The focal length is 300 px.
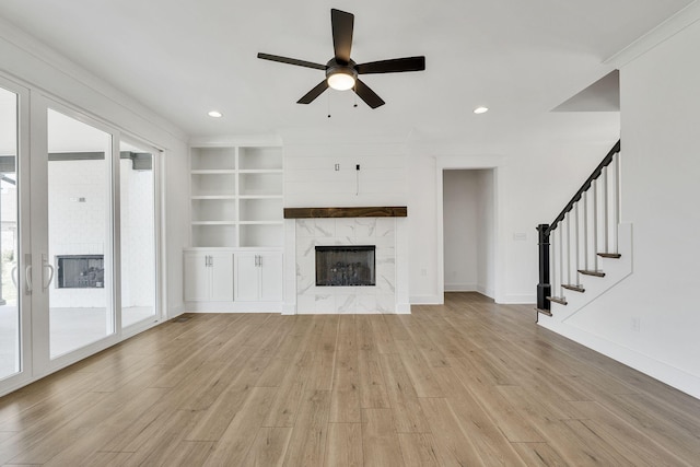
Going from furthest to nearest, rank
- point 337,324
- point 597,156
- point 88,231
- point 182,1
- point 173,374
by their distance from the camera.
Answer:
point 597,156, point 337,324, point 88,231, point 173,374, point 182,1

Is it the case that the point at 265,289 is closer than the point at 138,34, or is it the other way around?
the point at 138,34

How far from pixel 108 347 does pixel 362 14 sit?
4041mm

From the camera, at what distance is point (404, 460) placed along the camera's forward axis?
5.07ft

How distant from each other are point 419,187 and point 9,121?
16.0 ft

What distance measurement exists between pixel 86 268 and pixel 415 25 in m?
3.81

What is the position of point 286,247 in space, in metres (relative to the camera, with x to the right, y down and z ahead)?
(-1.00, 0.22, 4.64)

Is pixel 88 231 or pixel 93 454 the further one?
pixel 88 231

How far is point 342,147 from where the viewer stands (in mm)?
4617

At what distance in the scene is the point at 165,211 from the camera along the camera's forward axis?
4.26 metres

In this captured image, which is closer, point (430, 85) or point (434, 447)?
point (434, 447)

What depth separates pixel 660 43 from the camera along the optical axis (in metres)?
2.39

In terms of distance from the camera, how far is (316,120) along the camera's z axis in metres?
4.14

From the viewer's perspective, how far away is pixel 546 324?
3.79m

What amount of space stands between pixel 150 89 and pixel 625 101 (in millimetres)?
4748

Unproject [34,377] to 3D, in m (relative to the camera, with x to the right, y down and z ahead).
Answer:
(-2.58, 1.18, 2.43)

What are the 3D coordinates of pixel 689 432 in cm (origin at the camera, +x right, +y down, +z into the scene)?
(200, 118, 176)

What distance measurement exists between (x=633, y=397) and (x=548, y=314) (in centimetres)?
168

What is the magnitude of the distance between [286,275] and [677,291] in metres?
4.22

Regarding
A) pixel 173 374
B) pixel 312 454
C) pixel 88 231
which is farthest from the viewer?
pixel 88 231

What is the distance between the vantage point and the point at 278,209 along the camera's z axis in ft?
16.9

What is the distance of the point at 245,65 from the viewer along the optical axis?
2.79 m

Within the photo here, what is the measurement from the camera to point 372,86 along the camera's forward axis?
317 centimetres
